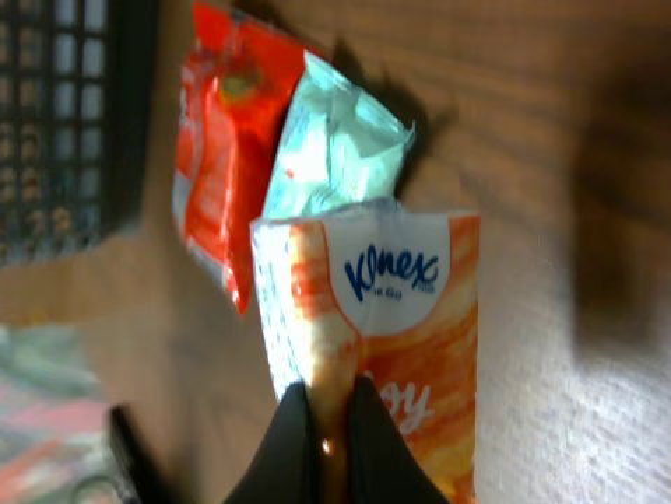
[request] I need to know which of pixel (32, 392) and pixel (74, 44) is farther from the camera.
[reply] pixel (32, 392)
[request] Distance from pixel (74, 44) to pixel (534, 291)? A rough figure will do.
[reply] around 38 cm
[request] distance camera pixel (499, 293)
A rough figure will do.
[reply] around 16 cm
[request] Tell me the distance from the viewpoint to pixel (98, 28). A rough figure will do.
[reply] around 36 cm
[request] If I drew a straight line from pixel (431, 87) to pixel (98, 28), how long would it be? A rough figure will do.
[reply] around 31 cm
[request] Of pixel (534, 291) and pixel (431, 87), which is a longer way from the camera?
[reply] pixel (431, 87)
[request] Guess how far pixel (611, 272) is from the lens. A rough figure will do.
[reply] around 14 cm
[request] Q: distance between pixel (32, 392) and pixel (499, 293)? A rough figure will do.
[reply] around 98 cm
